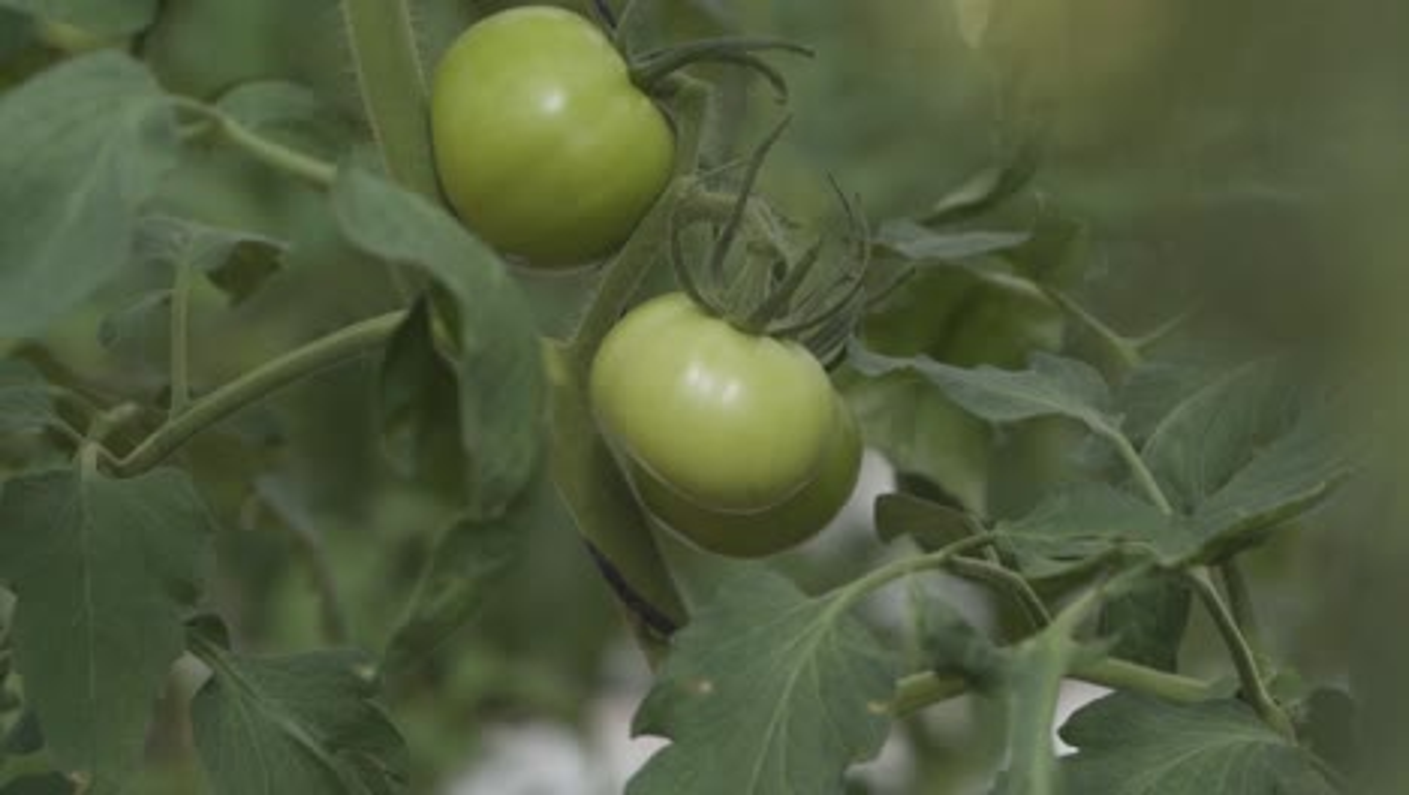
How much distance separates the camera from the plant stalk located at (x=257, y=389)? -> 84.5 cm
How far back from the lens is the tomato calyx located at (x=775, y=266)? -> 85.1 cm
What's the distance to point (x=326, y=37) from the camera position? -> 85.9 cm
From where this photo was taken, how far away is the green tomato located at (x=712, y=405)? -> 81.8 cm
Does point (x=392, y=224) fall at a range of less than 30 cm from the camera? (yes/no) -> No
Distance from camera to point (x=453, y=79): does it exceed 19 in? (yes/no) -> Yes
